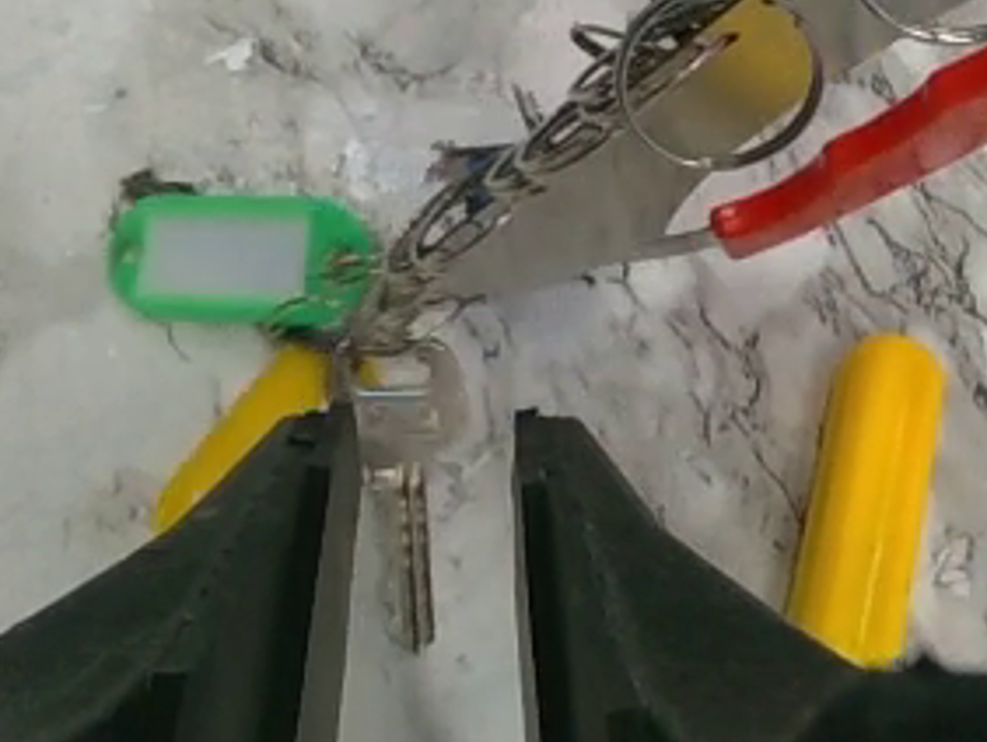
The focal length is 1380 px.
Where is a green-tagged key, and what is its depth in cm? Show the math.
Location: (281, 264)
Edges: (240, 319), (245, 196)
Size in pixels = sqrt((245 - 240)**2 + (319 - 196)**2) = 123 px
Actual size ~ 2.2 cm
Distance = focal length * actual size / size in pixels = 1380 * 2.2 / 123 = 24.7 cm
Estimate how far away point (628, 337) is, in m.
0.250
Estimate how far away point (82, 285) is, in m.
0.244
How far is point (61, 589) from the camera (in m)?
0.226
